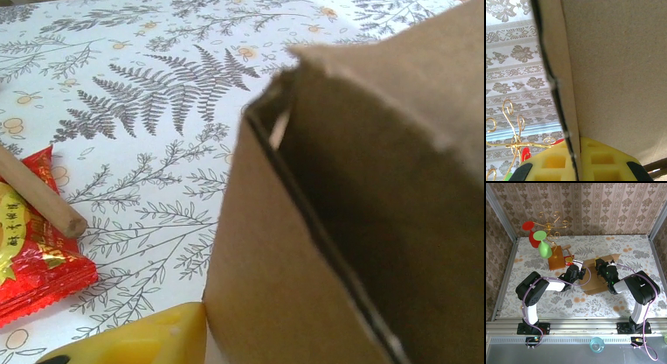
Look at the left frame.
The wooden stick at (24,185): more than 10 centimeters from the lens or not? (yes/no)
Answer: Yes
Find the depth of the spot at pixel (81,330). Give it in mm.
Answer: 151 millimeters
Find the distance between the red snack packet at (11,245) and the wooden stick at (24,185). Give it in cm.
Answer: 3.6 centimeters
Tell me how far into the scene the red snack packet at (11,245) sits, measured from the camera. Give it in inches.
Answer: 5.8 inches
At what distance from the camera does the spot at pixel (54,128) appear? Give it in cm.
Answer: 23.0 centimeters
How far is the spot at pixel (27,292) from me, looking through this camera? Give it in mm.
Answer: 144 millimeters
